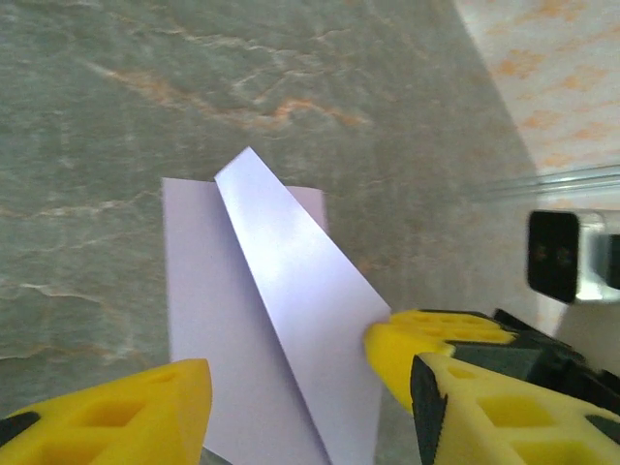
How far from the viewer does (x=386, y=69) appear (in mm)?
299

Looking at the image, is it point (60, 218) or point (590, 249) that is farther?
point (590, 249)

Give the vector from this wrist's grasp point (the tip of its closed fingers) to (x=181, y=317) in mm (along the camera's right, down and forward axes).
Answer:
(-52, 0, 62)

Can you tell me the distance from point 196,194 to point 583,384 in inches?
7.08

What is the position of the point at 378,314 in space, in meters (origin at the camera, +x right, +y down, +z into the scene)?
(0.035, 0.039, 0.181)

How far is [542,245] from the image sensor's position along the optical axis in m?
0.190

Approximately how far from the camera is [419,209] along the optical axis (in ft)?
1.084

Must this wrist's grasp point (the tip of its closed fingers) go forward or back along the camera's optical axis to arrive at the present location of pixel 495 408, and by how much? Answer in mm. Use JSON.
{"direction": "back", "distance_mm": 23}

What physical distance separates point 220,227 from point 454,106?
1.115 feet

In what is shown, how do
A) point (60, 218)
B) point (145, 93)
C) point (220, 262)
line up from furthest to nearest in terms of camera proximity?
point (220, 262) → point (145, 93) → point (60, 218)

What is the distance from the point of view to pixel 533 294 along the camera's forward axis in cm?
64.9

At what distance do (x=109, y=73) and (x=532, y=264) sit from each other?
214 millimetres

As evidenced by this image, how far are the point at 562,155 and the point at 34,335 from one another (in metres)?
0.810

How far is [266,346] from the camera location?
0.619 ft

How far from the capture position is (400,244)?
0.299 metres

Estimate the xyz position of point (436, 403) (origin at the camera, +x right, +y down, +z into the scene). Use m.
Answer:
(0.026, 0.034, 0.076)

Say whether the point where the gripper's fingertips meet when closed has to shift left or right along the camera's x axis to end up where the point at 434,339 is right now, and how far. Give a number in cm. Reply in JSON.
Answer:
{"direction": "right", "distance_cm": 5.3}

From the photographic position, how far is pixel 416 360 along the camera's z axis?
89 mm

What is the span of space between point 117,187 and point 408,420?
0.268 m

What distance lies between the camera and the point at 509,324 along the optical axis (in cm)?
20.3

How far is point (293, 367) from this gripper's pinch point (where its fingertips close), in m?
0.091

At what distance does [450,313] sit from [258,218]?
4.45 inches

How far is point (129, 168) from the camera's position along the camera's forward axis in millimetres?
143

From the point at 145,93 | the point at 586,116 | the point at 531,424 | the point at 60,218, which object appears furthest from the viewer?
the point at 586,116

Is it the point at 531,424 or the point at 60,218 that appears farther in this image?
the point at 60,218

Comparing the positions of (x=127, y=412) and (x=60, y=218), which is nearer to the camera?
(x=127, y=412)

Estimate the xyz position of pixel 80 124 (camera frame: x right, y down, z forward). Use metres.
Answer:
(-0.078, -0.038, 0.131)
